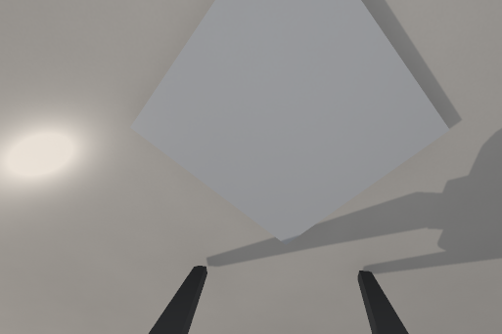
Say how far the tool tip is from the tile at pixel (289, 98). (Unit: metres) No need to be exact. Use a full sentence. The tile at pixel (289, 98) lies roughly 0.08m from the fingertips.
